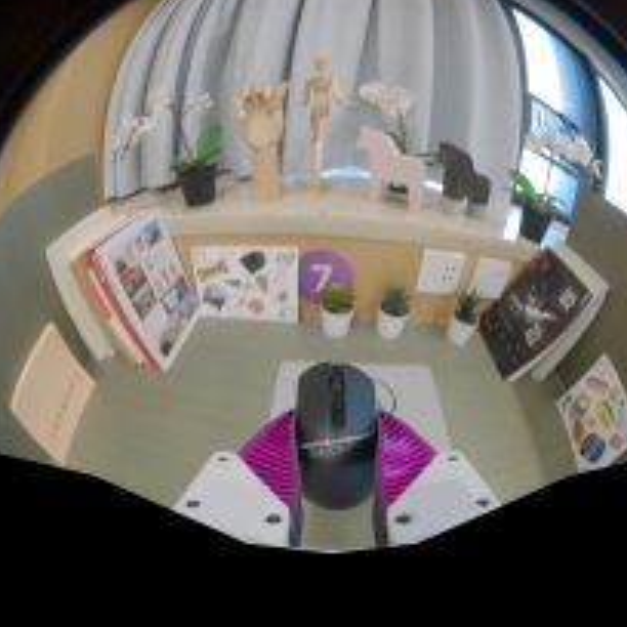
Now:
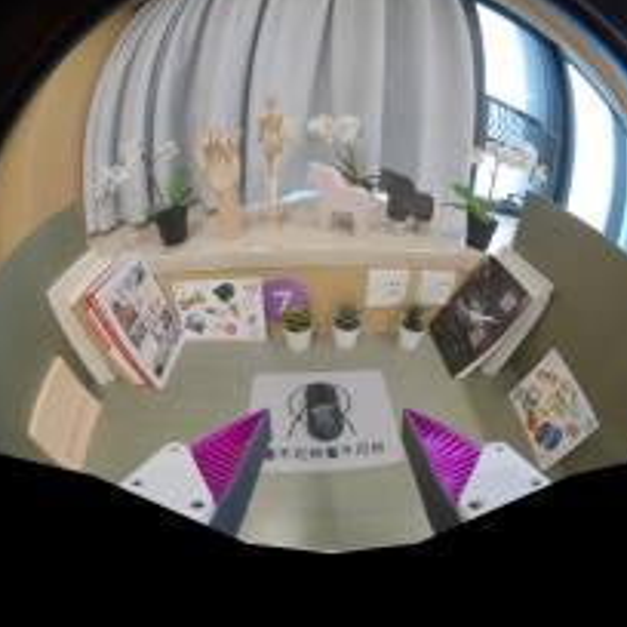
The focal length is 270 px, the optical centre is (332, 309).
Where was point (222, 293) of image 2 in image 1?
[250, 263]
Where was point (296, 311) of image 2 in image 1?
[337, 290]
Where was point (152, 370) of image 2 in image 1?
[157, 347]
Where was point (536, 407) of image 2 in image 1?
[584, 416]
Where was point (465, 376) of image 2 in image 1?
[516, 379]
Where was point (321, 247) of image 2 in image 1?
[372, 217]
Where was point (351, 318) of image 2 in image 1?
[400, 302]
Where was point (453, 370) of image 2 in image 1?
[504, 371]
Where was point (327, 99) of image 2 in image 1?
[374, 76]
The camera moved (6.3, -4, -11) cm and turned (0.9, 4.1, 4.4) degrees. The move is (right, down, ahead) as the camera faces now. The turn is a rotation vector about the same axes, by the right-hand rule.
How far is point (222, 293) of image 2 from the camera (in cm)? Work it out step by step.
In image 1: (250, 263)
Lens distortion: too large to triangulate
Depth ≈ 73.2 cm
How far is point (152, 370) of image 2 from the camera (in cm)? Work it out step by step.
In image 1: (157, 347)
Lens distortion: too large to triangulate
Depth ≈ 59.7 cm
